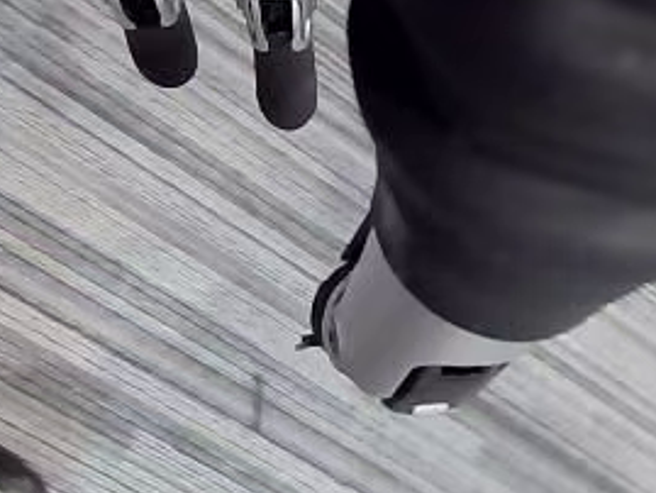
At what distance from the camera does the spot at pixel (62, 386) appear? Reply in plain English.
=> Looking through the camera, the spot at pixel (62, 386) is about 60.2 centimeters away.
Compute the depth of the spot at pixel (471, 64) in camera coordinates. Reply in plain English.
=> The camera sees the spot at pixel (471, 64) at a depth of 6.3 centimeters.
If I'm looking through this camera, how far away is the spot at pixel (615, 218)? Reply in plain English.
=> The z-distance from the camera to the spot at pixel (615, 218) is 7.4 centimeters.
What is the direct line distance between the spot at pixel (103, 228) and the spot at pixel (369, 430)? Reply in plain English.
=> The direct distance between the spot at pixel (103, 228) and the spot at pixel (369, 430) works out to 29.2 centimeters.
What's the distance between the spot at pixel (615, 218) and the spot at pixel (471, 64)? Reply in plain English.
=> The distance separating the spot at pixel (615, 218) and the spot at pixel (471, 64) is roughly 2.4 centimeters.
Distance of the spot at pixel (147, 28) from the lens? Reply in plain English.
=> The spot at pixel (147, 28) lies at roughly 17.9 centimeters from the camera.
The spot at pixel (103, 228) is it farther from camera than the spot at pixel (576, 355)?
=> No
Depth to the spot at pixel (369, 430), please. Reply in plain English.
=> Measured from the camera, the spot at pixel (369, 430) is 67.9 centimeters away.
